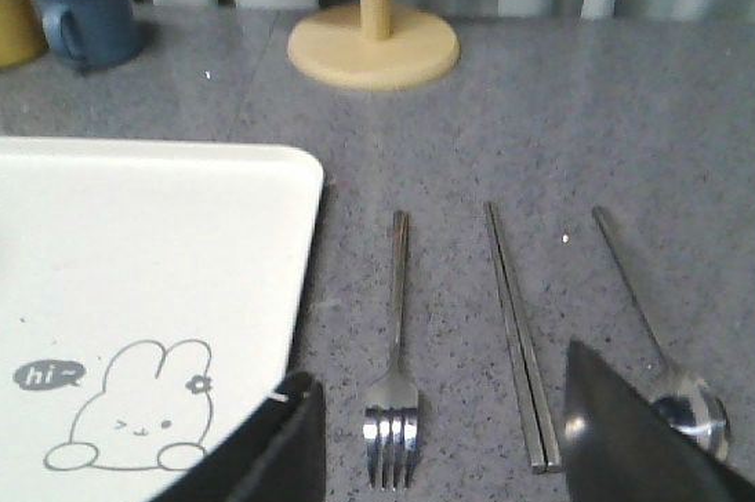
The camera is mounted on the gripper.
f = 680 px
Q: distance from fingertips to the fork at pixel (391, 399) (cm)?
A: ~20 cm.
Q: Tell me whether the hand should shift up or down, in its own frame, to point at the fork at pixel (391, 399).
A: Down.
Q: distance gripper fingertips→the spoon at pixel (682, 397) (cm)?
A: ~25 cm.
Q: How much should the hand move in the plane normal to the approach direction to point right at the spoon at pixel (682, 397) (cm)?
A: 12 cm right and 12 cm down.
